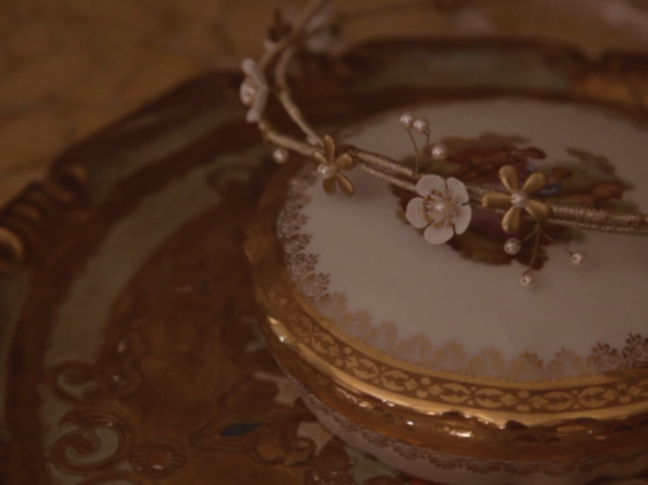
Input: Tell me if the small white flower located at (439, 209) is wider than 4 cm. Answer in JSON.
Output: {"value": false}
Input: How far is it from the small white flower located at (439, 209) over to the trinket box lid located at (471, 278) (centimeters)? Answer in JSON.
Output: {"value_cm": 2.0}
